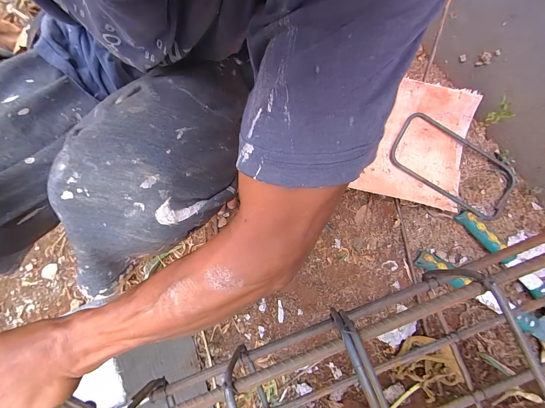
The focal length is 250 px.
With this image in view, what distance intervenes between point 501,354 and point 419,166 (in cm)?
34.6

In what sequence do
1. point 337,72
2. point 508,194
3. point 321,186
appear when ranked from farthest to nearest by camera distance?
point 508,194
point 321,186
point 337,72

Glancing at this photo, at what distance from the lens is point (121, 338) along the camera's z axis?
0.22 meters

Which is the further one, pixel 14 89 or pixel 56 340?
pixel 14 89

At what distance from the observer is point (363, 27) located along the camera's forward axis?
0.372 feet

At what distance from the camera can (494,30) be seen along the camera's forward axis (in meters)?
0.42

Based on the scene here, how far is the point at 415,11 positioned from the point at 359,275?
462 millimetres

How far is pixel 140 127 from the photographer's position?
188 millimetres

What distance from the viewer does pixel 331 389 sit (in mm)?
326

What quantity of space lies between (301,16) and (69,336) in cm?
31.5

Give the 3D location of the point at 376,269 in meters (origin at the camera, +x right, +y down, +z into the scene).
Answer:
(0.205, 0.130, 0.499)

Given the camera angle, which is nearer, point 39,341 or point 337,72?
point 337,72

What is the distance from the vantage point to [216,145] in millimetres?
237

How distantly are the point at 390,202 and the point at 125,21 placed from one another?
0.49 meters

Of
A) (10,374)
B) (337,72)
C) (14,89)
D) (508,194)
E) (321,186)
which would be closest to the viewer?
(337,72)

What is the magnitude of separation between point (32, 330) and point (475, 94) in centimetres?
71.1

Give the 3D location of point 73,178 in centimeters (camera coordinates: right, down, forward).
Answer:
(-12.8, -1.6, 16.2)

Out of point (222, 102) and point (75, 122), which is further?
point (75, 122)

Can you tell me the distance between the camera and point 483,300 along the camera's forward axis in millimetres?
443

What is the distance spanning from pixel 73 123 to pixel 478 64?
0.68 meters

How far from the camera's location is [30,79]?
1.123ft

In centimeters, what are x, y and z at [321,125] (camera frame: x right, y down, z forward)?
(2.7, -4.3, 13.7)

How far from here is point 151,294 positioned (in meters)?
0.21
